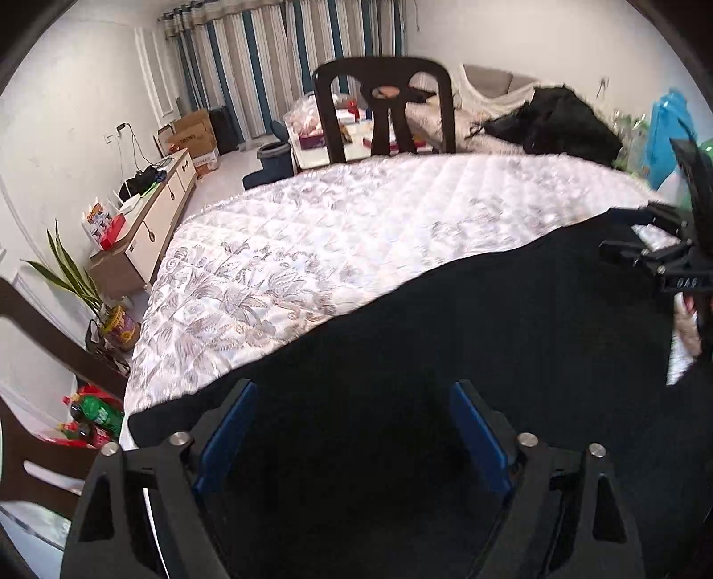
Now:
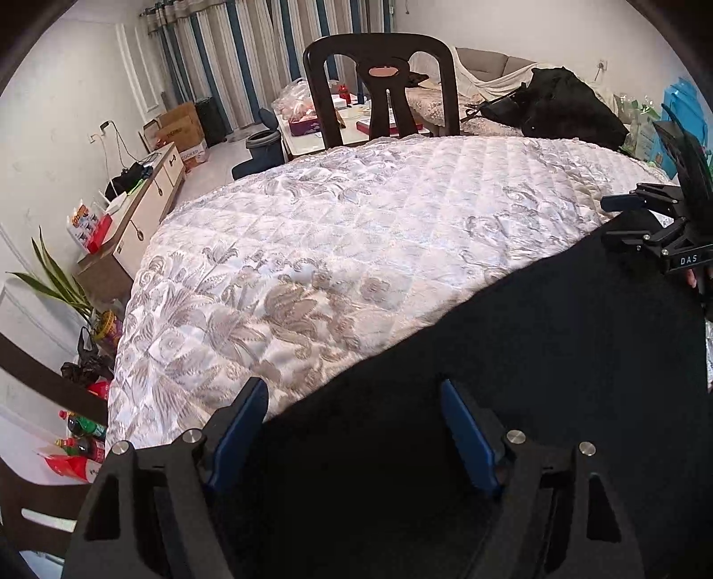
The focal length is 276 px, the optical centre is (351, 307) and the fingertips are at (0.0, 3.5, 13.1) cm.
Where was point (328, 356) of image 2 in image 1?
[311, 317]
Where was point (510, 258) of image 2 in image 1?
[463, 253]
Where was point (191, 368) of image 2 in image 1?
[208, 326]
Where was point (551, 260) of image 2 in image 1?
[498, 255]
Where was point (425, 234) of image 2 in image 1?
[395, 235]
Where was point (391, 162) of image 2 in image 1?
[378, 178]
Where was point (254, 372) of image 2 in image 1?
[256, 329]
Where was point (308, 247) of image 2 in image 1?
[304, 244]
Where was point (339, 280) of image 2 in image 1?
[325, 267]
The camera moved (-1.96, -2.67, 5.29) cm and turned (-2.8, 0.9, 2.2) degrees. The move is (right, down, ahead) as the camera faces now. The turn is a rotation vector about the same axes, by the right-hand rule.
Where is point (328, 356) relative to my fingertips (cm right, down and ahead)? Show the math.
Match in image 1: (311, 317)
Lens distortion: small
With the camera's turn undone = (311, 317) rotated by (2.8, -0.9, -2.2) degrees = (307, 305)
Shift in y = 305 - 356 = -51 px
Pixels from centre = 305 - 307 = -2 px
Depth = (focal length * move down - pixels from centre * move ahead) / shift = (276 * (-2.67) - (-2) * 5.29) / (-51) = (-736.92 - (-10.58)) / (-51) = -726.34 / (-51) = 14.2 cm
Right of the camera = (x - centre x) * depth / focal length = (328 - 351) * 14.2 / 276 = -1.2 cm
Down from the camera = (y - centre y) * depth / focal length = (356 - 307) * 14.2 / 276 = 2.5 cm
From the fingertips = (right, down, depth) - fingertips = (-1.2, 2.5, 14.2) - (0.0, 3.5, 13.1) = (-1.2, -1.0, 1.1) cm
Would the fingertips close on that exact spot? maybe
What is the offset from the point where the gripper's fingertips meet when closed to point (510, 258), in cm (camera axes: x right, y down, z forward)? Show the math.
Match in image 1: (463, 253)
Lens distortion: too large to triangulate
Depth by eye: about 17.0 cm
Right of the camera: about 11.2 cm
Down from the camera: about -3.5 cm
From the fingertips = (right, down, depth) - fingertips = (11.2, -3.5, 17.0) - (0.0, 3.5, 13.1) = (11.2, -7.0, 3.9) cm
Would the fingertips close on that exact spot? no
